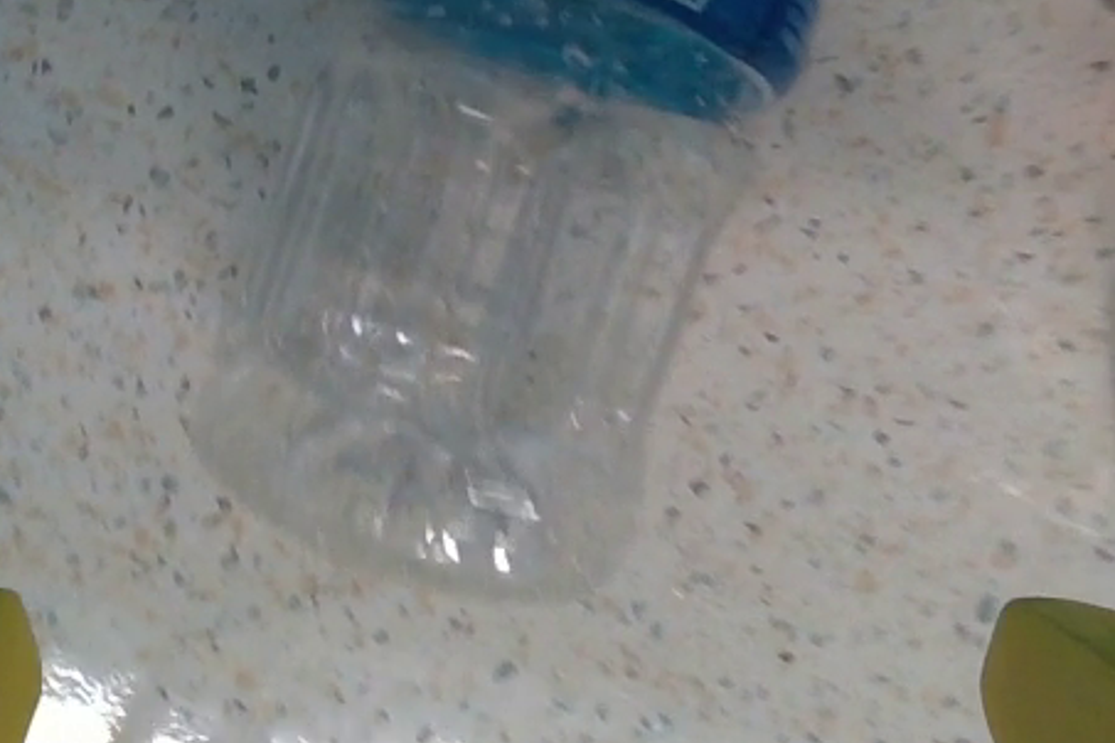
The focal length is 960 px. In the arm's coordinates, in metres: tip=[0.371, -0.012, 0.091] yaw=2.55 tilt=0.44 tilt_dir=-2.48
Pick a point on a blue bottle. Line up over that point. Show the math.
Blue bottle: pixel (532, 195)
Going straight down, the gripper lands at: (445, 459)
Gap right in the picture ≈ 0.016 m
Gap up in the picture ≈ 0.047 m
Picture right, in the arm's axes = (cos(yaw), sin(yaw)) = (cos(2.55), sin(2.55)) = (-0.830, 0.558)
Picture up, in the arm's axes = (-sin(yaw), cos(yaw)) = (-0.558, -0.830)
Move = gap right · picture right + gap up · picture up = 0.016 · (-0.830, 0.558) + 0.047 · (-0.558, -0.830) = (-0.040, -0.030) m
Goal = tip + move = (0.371, -0.012) + (-0.040, -0.030) = (0.331, -0.042) m
Length of the move = √((-0.040)² + (-0.030)²) = 0.050 m
Lined up already (within 0.02 m)? 0.050 ≥ 0.02, so no
